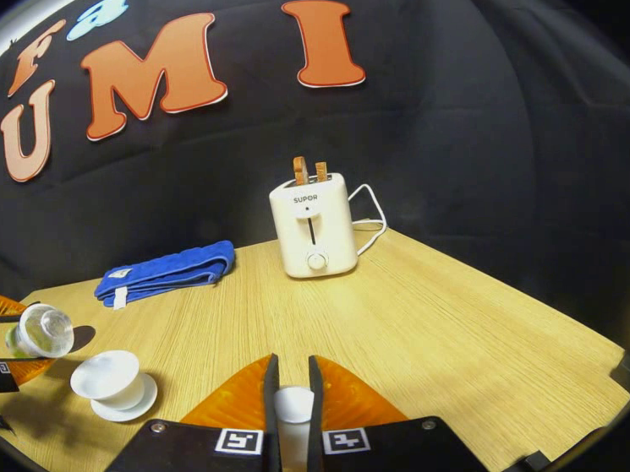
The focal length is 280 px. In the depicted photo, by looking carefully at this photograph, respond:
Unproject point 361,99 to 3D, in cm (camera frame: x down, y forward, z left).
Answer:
(-36.6, 56.3, -11.8)

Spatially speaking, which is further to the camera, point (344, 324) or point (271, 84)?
point (271, 84)

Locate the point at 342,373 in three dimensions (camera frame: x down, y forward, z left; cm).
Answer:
(7.7, 11.8, -1.5)

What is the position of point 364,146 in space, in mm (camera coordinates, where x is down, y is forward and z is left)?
(-244, 616, -124)

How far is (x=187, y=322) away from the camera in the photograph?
348 millimetres

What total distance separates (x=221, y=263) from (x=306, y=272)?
0.634ft

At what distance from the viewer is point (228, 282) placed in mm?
480

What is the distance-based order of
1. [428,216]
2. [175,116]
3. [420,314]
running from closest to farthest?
[420,314] → [175,116] → [428,216]

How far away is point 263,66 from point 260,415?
0.662 meters

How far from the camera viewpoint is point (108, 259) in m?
0.576

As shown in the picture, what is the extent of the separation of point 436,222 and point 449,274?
1.127ft

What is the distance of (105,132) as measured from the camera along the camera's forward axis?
1.516 feet

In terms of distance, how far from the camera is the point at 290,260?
1.423ft

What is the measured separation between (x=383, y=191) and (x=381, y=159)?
3.68 inches

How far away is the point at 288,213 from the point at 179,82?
446 millimetres

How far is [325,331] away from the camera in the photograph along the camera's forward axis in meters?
0.287

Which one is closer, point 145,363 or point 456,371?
point 456,371

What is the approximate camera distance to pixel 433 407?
150 mm

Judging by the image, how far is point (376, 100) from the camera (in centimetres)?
56.9

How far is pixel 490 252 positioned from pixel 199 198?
0.728 m

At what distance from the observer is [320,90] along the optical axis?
541mm

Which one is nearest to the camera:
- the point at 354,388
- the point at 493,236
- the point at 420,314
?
the point at 354,388

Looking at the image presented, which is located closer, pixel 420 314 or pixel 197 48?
pixel 420 314
